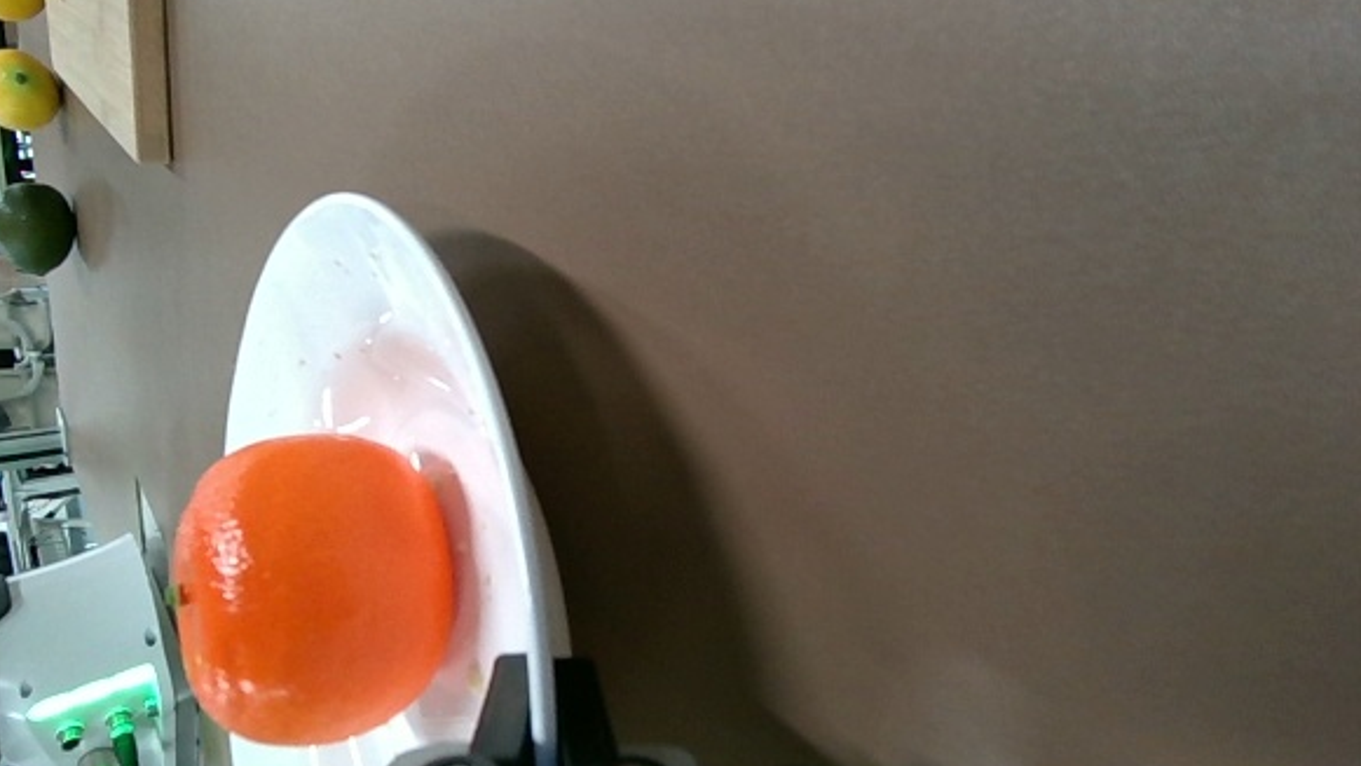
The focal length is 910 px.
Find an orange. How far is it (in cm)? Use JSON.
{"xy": [312, 586], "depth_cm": 18.8}
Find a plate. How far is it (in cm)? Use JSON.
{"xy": [366, 322], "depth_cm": 23.1}
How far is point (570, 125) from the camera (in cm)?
17.4
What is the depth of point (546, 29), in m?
0.176
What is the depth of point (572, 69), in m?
0.171
